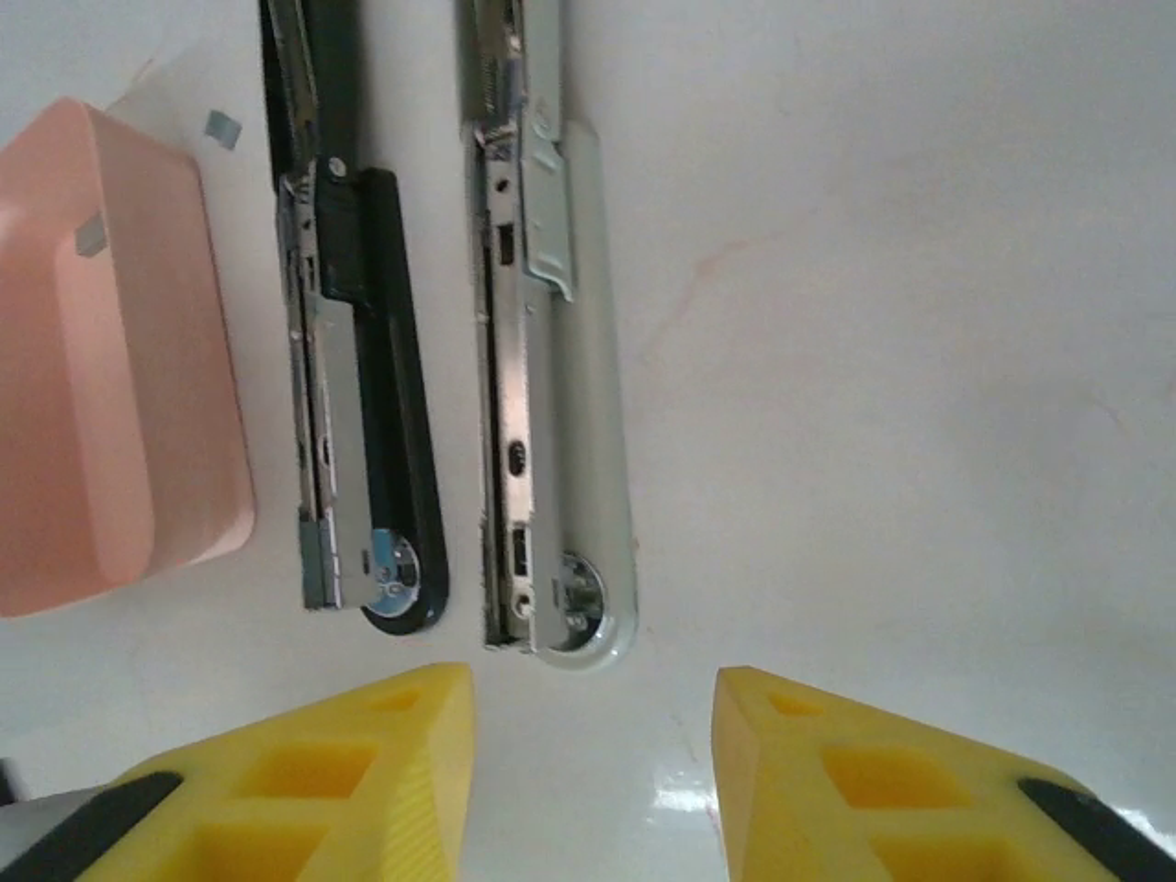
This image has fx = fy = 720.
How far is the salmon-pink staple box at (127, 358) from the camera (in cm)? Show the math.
True span ≈ 19.1 cm
Opposite edges: (127, 125), (127, 583)
Span in the image = 583 - 125 = 458 px
Distance from the camera = focal length · true span / span in the image = 720 · 19.1 / 458 = 30.0 cm
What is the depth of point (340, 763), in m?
0.07
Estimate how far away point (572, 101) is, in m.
0.21
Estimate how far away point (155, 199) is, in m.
0.27
